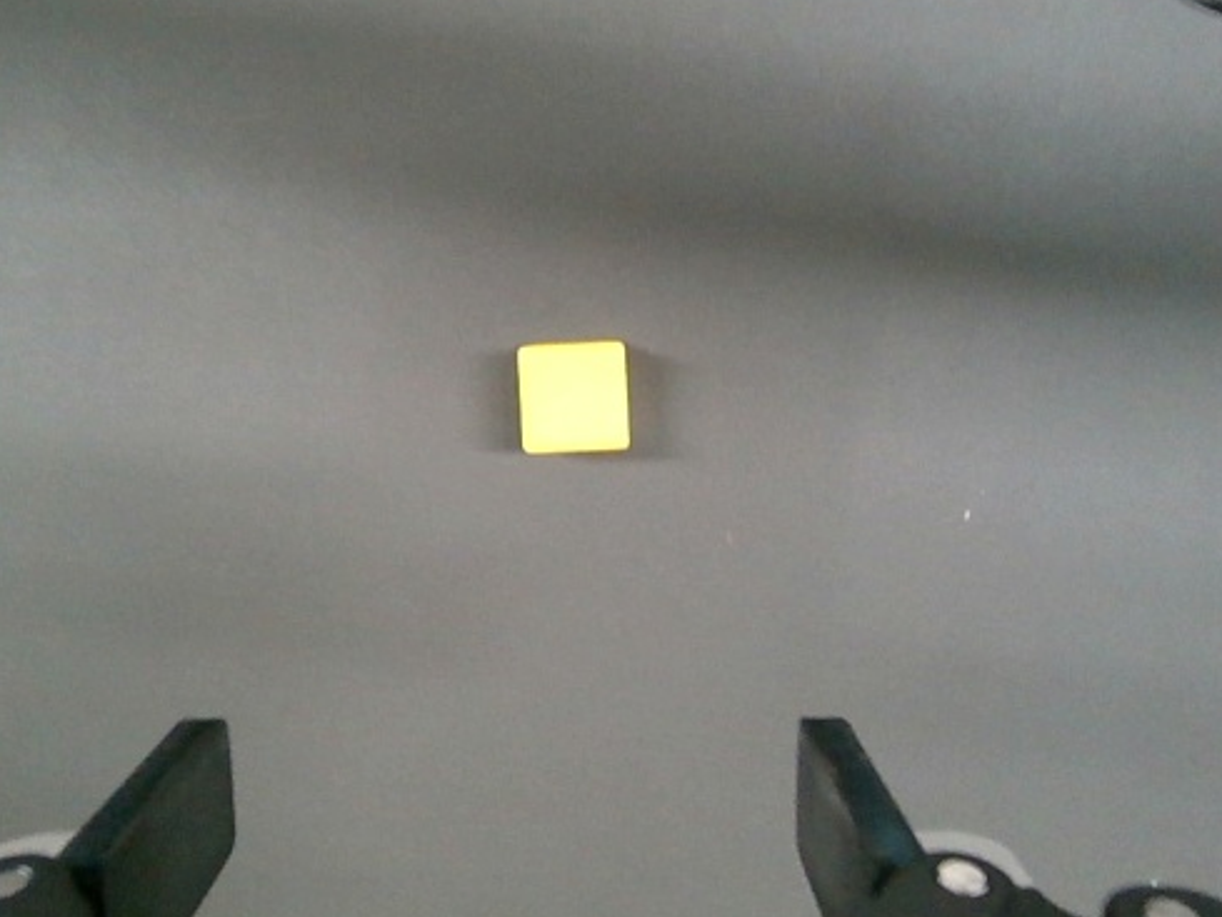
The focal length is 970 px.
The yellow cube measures 2 inches across.
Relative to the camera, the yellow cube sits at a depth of 18 inches.
